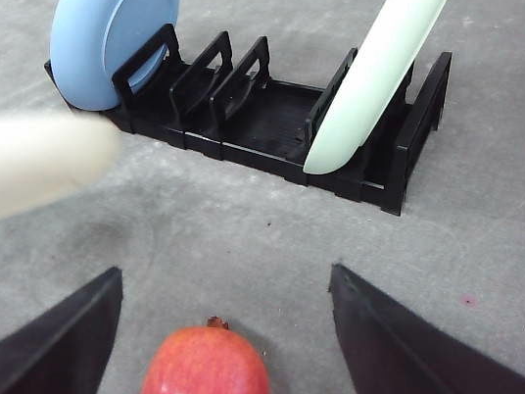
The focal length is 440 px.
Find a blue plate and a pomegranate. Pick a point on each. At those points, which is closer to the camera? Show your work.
Blue plate: at (114, 24), depth ≈ 41.6 cm
Pomegranate: at (205, 370), depth ≈ 24.4 cm
Depths: 24.4 < 41.6
Answer: pomegranate
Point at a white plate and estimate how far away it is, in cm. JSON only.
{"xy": [1, 171], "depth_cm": 29.0}
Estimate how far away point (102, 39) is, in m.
0.410
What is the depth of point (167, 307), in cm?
35.3
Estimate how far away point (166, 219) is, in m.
0.412
